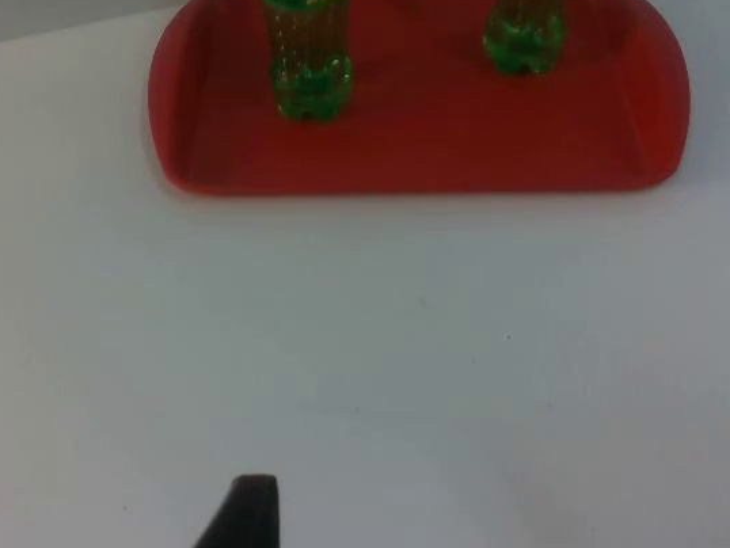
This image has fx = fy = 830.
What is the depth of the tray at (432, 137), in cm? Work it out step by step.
Real size ~ 38.1 cm
Edge pixels: (148, 89), (688, 81)
Size in the image = sqrt((688 - 148)**2 + (89 - 81)**2) = 540 px
Depth = focal length * real size / size in the image = 830 * 38.1 / 540 = 58.6 cm
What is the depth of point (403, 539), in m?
0.41
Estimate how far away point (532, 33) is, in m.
0.61
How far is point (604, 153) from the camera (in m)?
0.57
